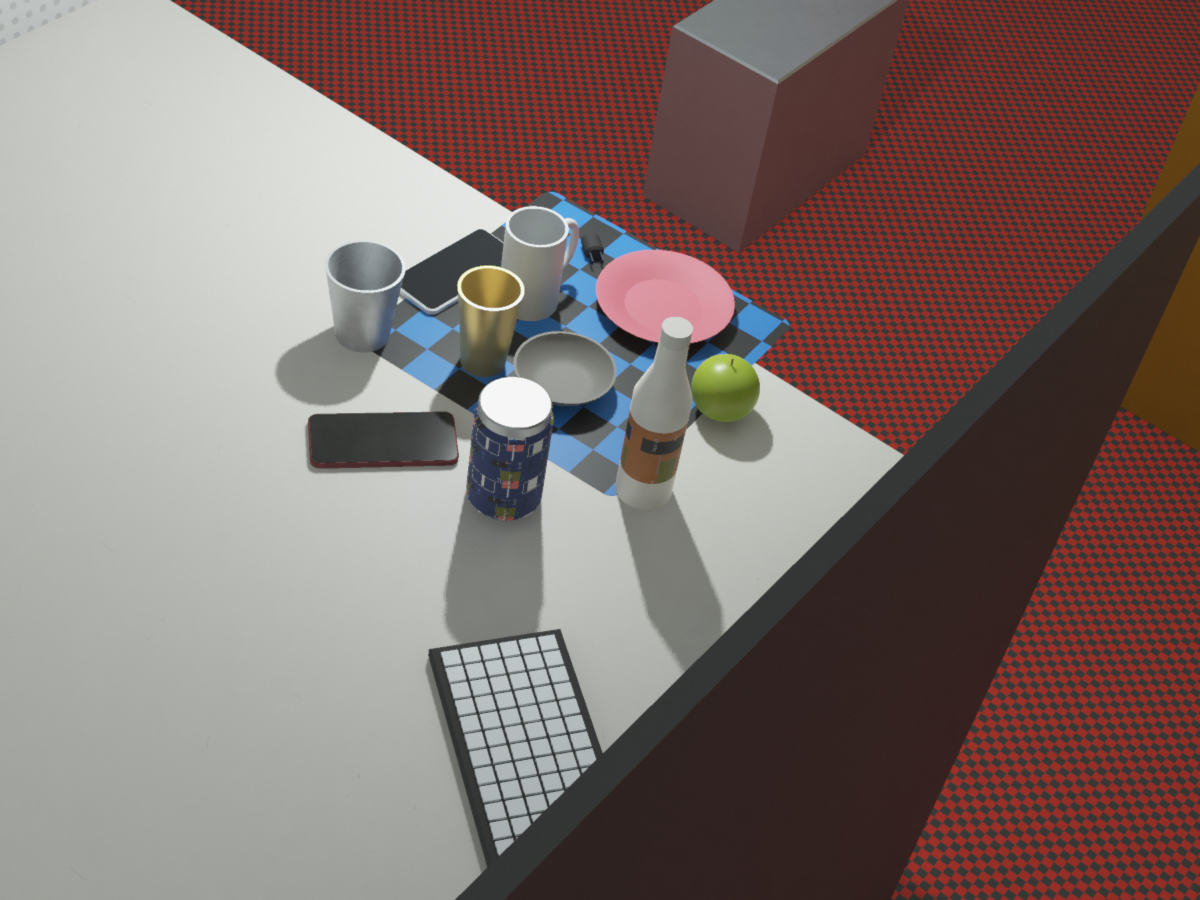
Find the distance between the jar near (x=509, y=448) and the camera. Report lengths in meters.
1.79
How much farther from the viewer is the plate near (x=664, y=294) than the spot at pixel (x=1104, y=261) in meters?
0.68
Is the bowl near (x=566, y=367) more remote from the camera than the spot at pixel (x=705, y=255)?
No.
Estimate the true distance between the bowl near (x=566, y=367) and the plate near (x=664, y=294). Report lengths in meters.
0.18
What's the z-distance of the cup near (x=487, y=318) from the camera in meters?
1.94
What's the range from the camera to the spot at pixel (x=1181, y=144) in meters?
2.93
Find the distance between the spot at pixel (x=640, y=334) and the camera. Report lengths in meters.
2.07
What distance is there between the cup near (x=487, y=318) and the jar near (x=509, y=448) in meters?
0.20
